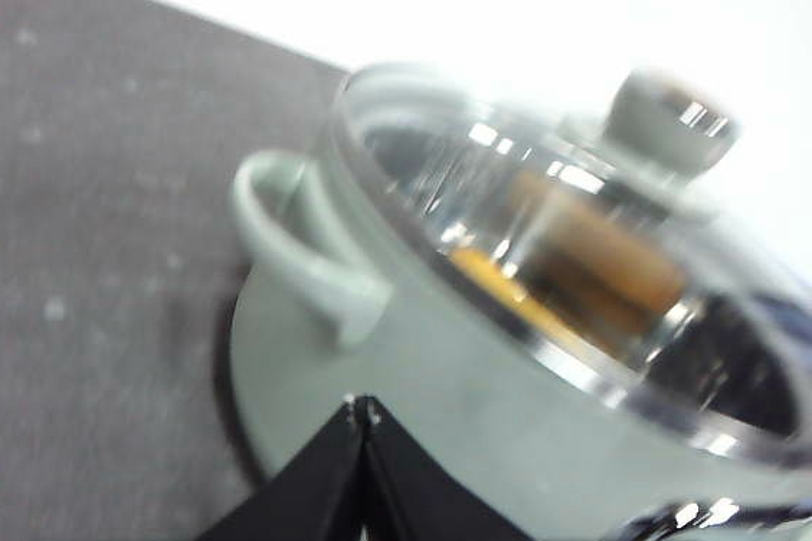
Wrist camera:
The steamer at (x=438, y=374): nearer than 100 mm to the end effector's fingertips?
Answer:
yes
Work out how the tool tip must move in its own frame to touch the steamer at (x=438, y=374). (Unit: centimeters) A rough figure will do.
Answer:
You'd move 2 cm to the right, 2 cm down and 6 cm forward.
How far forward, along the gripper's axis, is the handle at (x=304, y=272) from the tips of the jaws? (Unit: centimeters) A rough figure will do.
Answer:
Estimated 7 cm.
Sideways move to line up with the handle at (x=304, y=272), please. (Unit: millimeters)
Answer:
I'd say 17 mm to the left.
